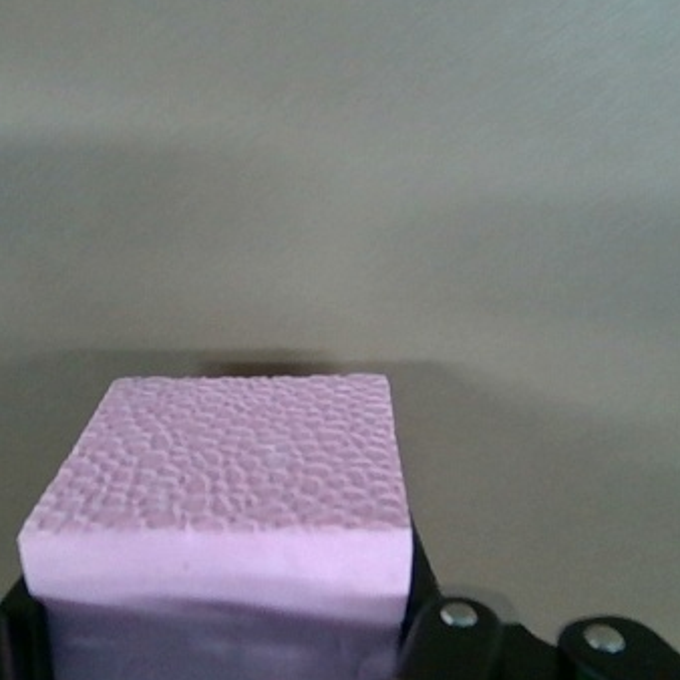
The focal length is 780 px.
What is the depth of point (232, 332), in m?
0.20
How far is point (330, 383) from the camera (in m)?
0.17
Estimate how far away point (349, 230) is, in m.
0.19
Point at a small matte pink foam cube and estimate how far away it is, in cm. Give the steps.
Location: (216, 542)
Opposite edges: (23, 558), (411, 551)
Span in the image = √((411 − 23)² + (558 − 551)²) = 388 px
Physical span ≈ 6.0 cm
Distance = focal length × physical span / span in the image = 780 × 6.0 / 388 = 12.1 cm
